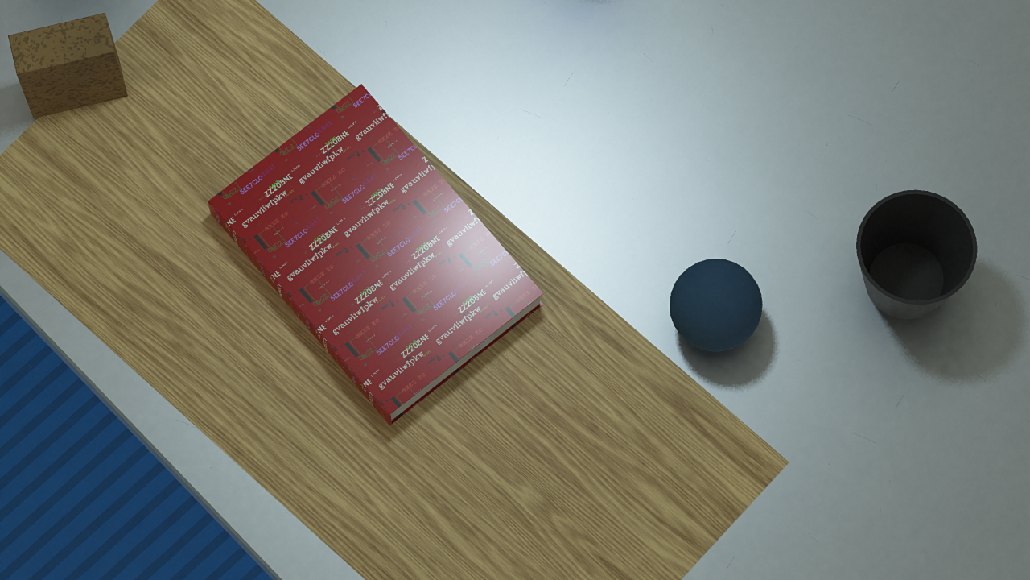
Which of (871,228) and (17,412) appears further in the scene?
(17,412)

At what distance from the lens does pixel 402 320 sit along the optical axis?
252.2cm

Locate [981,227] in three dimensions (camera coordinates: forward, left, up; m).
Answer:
(2.570, -0.341, 0.046)

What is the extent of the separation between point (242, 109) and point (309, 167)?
0.081 meters

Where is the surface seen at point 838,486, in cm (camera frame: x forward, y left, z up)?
(251.1, -23.1, -14.0)

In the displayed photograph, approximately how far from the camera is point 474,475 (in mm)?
2514

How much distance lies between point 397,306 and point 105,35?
28.7 centimetres

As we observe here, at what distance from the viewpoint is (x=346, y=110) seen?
2.571 metres

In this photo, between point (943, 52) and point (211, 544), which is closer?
point (943, 52)

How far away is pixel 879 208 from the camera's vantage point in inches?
98.36

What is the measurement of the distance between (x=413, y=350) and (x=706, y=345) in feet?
0.688

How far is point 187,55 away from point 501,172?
252 millimetres

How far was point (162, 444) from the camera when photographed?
8.277 feet

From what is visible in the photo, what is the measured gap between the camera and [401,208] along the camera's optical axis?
8.360 ft

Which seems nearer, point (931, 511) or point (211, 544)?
point (931, 511)

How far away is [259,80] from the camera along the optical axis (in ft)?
8.556

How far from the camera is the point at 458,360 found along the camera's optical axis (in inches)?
98.93

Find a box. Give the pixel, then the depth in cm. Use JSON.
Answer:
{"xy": [67, 65], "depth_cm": 252.1}

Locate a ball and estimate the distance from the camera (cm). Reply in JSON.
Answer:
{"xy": [715, 304], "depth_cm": 248.4}
